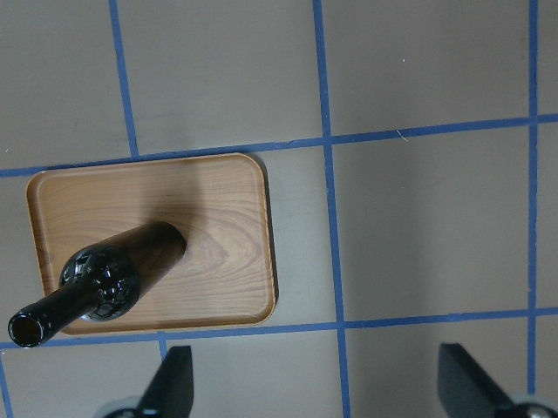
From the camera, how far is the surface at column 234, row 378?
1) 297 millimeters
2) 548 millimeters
2
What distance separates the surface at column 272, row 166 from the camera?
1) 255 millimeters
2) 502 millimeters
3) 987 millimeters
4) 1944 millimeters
2
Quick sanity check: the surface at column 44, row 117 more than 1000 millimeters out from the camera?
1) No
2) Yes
1
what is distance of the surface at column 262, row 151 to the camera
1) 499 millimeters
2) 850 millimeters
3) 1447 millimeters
1
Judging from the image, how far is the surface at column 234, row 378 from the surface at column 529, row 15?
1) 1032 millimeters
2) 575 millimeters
2
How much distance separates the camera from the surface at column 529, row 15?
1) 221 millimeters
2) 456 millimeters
2
